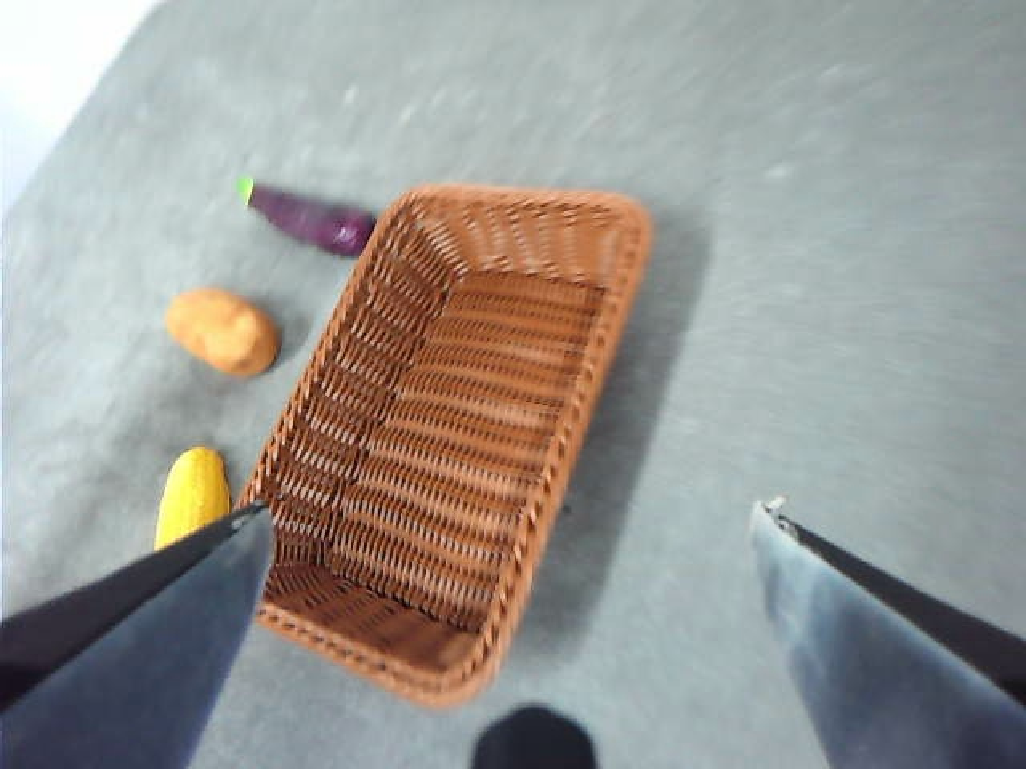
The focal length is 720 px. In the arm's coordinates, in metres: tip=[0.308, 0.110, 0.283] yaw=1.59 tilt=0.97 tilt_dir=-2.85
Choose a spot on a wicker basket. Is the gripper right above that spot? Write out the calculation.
Wicker basket: pixel (411, 473)
Going straight down, the gripper lands at: (714, 708)
Error right in the image ~ -0.164 m
Error up in the image ~ 0.135 m
Image right, in the arm's axes = (cos(yaw), sin(yaw)) = (cos(1.59), sin(1.59)) = (-0.019, 1.000)
Image up, in the arm's axes = (-sin(yaw), cos(yaw)) = (-1.000, -0.019)
Move = error right * image right + error up * image up = -0.164 * (-0.019, 1.000) + 0.135 * (-1.000, -0.019) = (-0.132, -0.167) m
Target = tip + move = (0.308, 0.110) + (-0.132, -0.167) = (0.176, -0.057) m
Distance to move = sqrt((-0.132)**2 + (-0.167)**2) = 0.213 m
Lined up (within 0.02 m)? 0.213 >= 0.02, so no
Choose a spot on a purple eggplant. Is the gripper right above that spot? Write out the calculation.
Purple eggplant: pixel (340, 228)
Going straight down, the gripper lands at: (714, 708)
Error right in the image ~ -0.224 m
Error up in the image ~ 0.324 m
Image right, in the arm's axes = (cos(yaw), sin(yaw)) = (cos(1.59), sin(1.59)) = (-0.019, 1.000)
Image up, in the arm's axes = (-sin(yaw), cos(yaw)) = (-1.000, -0.019)
Move = error right * image right + error up * image up = -0.224 * (-0.019, 1.000) + 0.324 * (-1.000, -0.019) = (-0.320, -0.230) m
Target = tip + move = (0.308, 0.110) + (-0.320, -0.230) = (-0.012, -0.120) m
Distance to move = sqrt((-0.320)**2 + (-0.230)**2) = 0.394 m
Lined up (within 0.02 m)? 0.394 >= 0.02, so no
